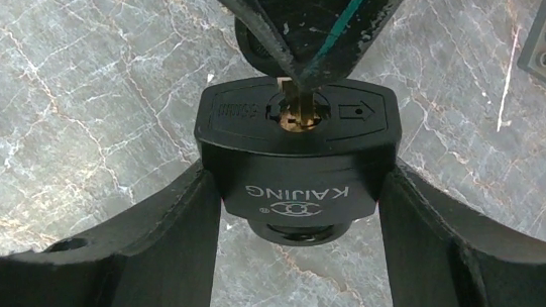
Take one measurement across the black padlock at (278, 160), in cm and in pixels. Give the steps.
Actual span ~ 5.5 cm
Edge pixels: (202, 159), (394, 164)
Span in the image = sqrt((394 - 202)**2 + (164 - 159)**2) = 192 px
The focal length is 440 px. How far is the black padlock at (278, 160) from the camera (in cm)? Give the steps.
Distance = focal length * actual span / span in the image = 440 * 5.5 / 192 = 12.6 cm
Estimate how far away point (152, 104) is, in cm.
20.9
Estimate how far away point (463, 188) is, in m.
0.28
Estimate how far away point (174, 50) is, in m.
0.21
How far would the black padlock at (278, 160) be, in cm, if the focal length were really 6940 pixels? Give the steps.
Distance = focal length * actual span / span in the image = 6940 * 5.5 / 192 = 198.8 cm
